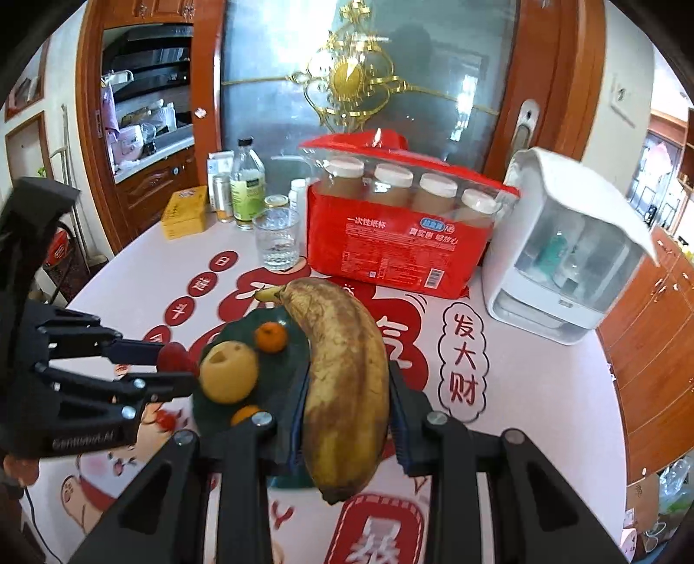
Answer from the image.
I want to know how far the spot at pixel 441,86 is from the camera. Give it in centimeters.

35.1

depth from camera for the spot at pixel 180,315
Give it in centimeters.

36.1

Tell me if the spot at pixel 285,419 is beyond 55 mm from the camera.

yes

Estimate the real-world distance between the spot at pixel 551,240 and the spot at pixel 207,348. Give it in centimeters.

51.3

